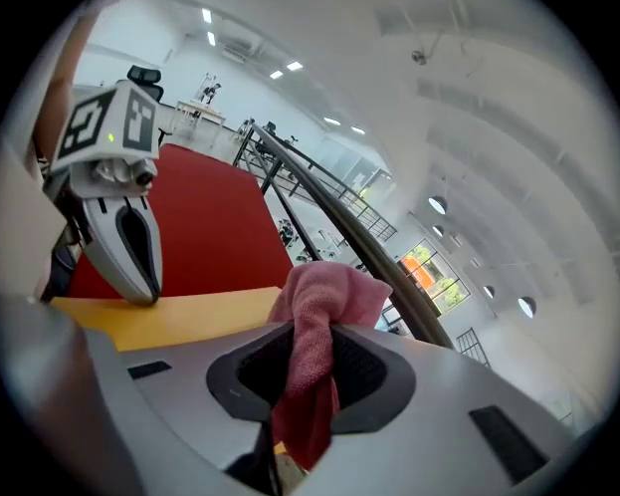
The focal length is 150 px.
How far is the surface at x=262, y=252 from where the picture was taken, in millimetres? 497
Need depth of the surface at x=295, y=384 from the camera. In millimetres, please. 72
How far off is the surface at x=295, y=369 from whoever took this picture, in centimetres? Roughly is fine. 8
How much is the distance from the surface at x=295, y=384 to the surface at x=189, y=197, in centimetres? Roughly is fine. 61
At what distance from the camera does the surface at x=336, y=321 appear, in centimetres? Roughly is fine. 10
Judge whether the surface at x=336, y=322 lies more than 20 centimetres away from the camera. No.
